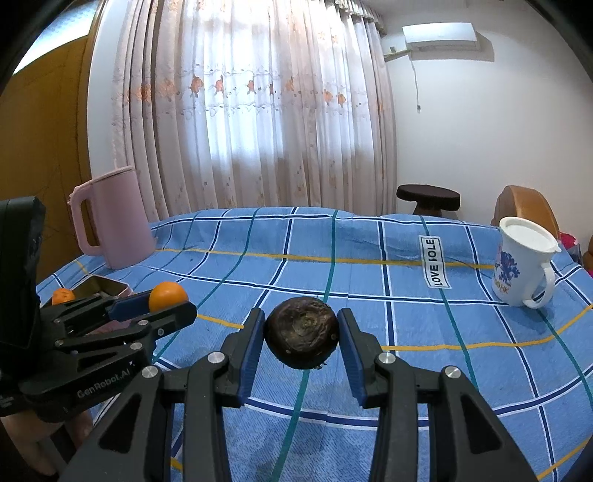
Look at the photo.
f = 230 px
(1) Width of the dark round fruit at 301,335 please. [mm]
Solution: about 38 mm
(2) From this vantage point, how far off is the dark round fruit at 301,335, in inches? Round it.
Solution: about 4 in
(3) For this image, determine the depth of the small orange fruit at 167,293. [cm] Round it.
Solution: about 15 cm
